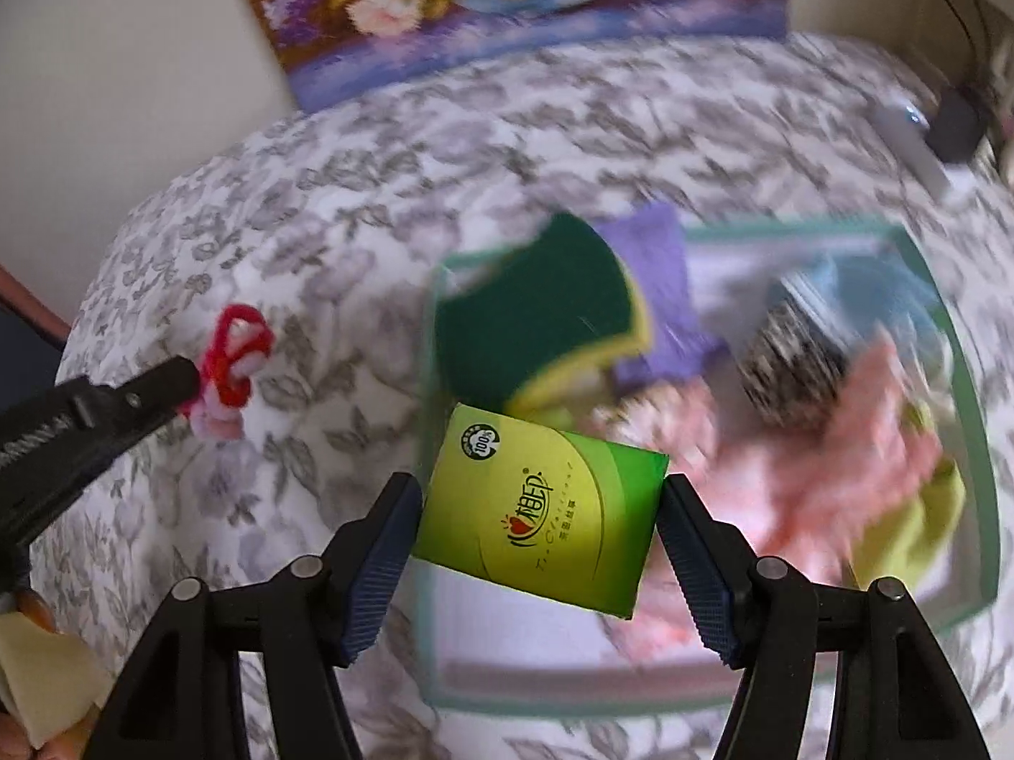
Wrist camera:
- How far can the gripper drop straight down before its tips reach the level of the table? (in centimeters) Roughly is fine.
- 8 cm
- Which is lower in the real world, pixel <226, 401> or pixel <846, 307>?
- pixel <846, 307>
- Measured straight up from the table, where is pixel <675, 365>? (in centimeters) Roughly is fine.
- 2 cm
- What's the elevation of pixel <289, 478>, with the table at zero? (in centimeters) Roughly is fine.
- 0 cm
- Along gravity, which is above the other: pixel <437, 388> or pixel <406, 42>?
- pixel <406, 42>
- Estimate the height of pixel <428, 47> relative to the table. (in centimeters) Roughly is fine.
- 3 cm
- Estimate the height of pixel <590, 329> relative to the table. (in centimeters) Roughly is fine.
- 6 cm
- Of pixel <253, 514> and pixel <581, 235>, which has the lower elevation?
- pixel <253, 514>
